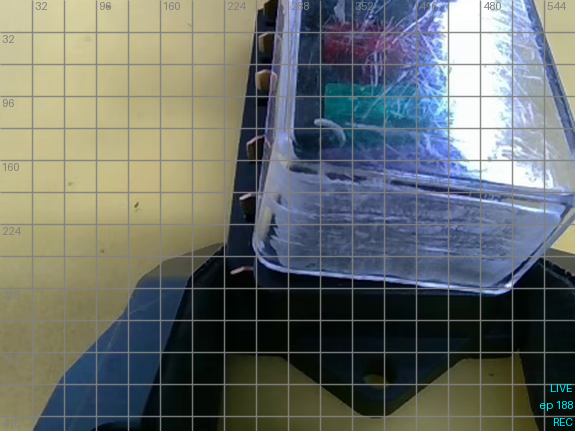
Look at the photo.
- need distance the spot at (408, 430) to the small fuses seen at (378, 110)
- About 5 centimetres.
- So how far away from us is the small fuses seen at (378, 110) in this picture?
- About 7 centimetres.
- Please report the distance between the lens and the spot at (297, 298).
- About 8 centimetres.
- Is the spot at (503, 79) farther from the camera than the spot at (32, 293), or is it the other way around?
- The spot at (32, 293).
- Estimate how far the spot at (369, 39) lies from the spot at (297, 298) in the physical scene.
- About 4 centimetres.
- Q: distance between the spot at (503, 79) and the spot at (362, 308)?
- About 4 centimetres.
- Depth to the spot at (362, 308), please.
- About 8 centimetres.
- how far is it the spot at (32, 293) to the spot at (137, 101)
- About 5 centimetres.
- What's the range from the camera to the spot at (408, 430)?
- About 9 centimetres.
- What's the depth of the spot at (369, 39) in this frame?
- About 8 centimetres.
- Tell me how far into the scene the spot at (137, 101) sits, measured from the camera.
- About 13 centimetres.
